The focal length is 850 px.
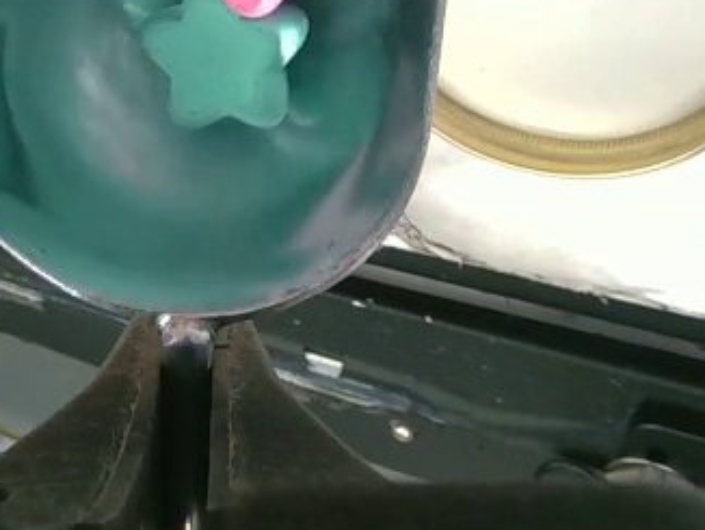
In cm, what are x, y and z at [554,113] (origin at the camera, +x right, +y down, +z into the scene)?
(4.7, -3.6, 20.8)

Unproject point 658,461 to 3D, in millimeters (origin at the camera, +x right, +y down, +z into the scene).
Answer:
(101, 65, 304)

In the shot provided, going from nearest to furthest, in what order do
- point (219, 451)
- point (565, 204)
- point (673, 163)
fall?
1. point (219, 451)
2. point (673, 163)
3. point (565, 204)

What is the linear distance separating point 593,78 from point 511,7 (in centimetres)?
2.5

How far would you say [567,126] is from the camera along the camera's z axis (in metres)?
0.210

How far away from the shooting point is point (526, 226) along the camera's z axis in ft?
0.805

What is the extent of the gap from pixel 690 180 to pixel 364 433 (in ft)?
0.683

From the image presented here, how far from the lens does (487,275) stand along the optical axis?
0.271 meters

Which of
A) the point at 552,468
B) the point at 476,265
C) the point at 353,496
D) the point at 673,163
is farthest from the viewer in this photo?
the point at 552,468

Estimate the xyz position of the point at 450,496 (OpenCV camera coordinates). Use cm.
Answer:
(0.4, 0.9, 3.6)

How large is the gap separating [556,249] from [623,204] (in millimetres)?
28

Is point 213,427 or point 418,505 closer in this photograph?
point 418,505

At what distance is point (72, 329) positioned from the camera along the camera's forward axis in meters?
0.432

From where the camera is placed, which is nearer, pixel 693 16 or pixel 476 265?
pixel 693 16

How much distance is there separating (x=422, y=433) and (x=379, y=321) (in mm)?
69

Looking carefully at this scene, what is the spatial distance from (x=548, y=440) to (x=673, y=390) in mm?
63

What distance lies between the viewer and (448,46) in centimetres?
20.5

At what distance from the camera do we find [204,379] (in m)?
0.111

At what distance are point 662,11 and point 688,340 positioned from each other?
0.117 meters

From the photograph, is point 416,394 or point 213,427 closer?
point 213,427

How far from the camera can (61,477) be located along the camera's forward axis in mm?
77

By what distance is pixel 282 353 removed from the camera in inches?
14.40

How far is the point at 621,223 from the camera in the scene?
23.1cm
